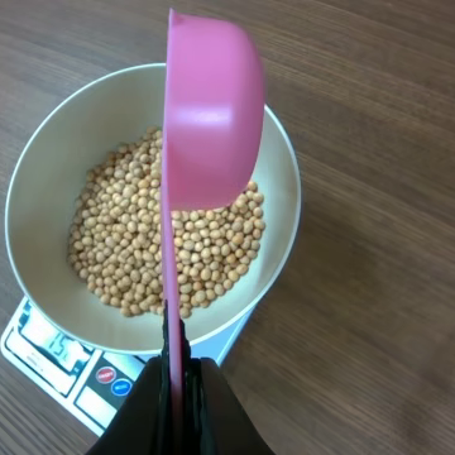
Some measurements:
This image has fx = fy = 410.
my fingertips and the white bowl at (104, 115), less than 20 inches apart? Answer yes or no. Yes
Which way should I jog the tool to line it up with the white kitchen scale at (84, 374), left or right? Left
what's the forward distance to the white kitchen scale at (84, 374) from the fingertips along the tool axis
(in inches) Roughly is fine. 6 inches
